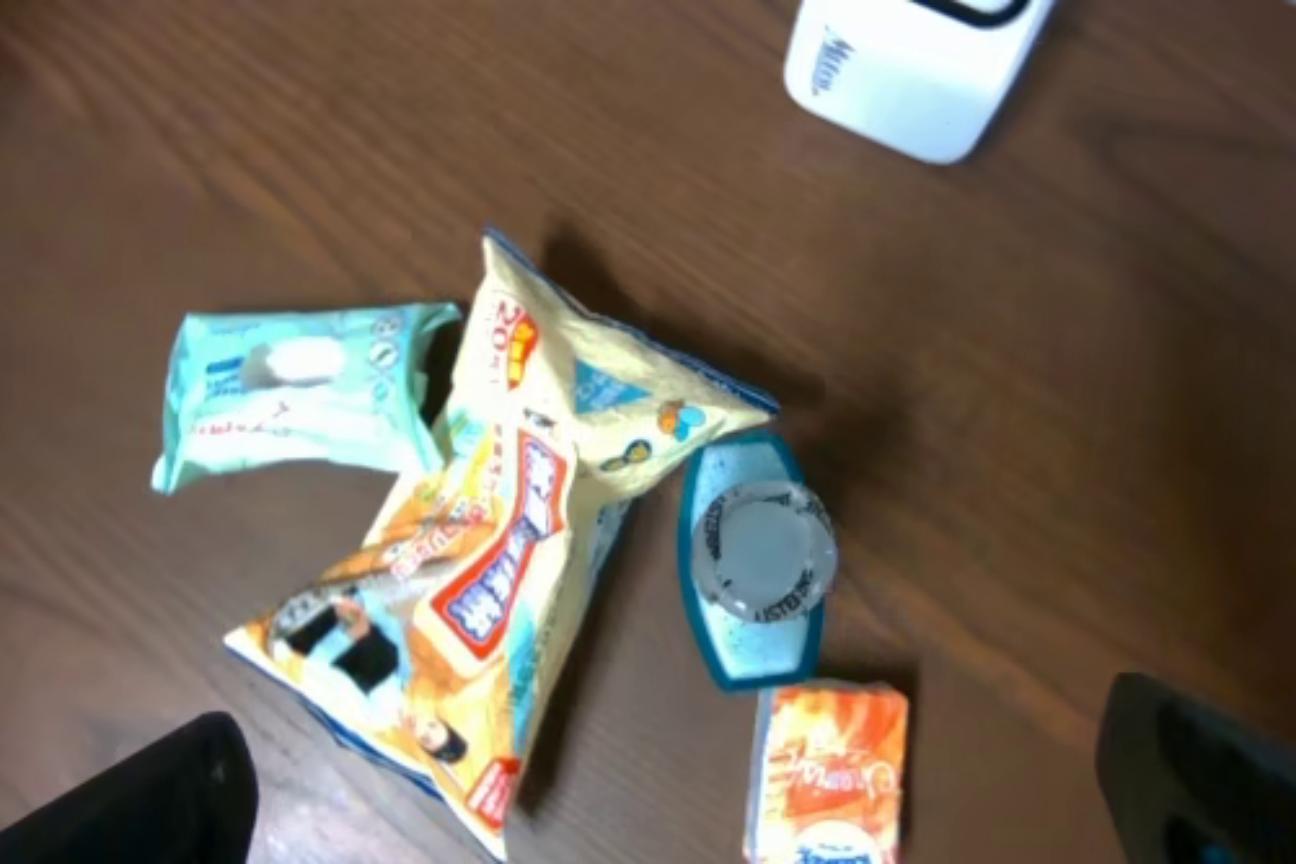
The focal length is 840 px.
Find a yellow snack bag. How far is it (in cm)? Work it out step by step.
Location: (420, 642)
Edge pixels: (363, 750), (620, 325)
Apparent size = sqrt((620 - 363)^2 + (750 - 325)^2) = 497 px
Actual size ≈ 18.4 cm
Distance = focal length * actual size / apparent size = 840 * 18.4 / 497 = 31.1 cm
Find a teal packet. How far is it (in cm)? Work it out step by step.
Location: (293, 386)
Edge pixels: (301, 314), (308, 459)
Apparent size = sqrt((308 - 301)^2 + (459 - 314)^2) = 145 px
Actual size ≈ 6.1 cm
Distance = focal length * actual size / apparent size = 840 * 6.1 / 145 = 35.3 cm
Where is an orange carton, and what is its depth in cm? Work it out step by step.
Location: (829, 748)
Edge pixels: (752, 780), (899, 790)
Apparent size = sqrt((899 - 752)^2 + (790 - 780)^2) = 147 px
Actual size ≈ 5.4 cm
Distance = focal length * actual size / apparent size = 840 * 5.4 / 147 = 30.9 cm
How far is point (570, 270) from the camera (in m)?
0.373
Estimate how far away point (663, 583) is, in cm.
35.1
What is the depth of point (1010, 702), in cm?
33.7
